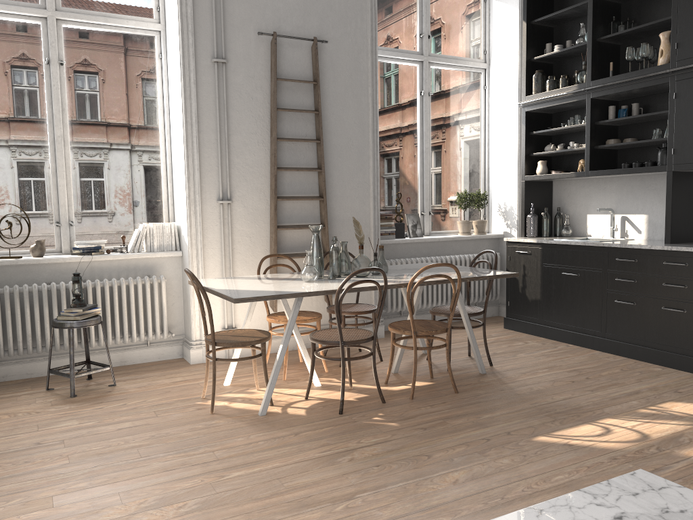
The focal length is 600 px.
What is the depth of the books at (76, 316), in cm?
442.8
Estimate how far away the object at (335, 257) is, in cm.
441.1
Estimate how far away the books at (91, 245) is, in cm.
492.0
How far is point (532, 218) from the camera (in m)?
6.111
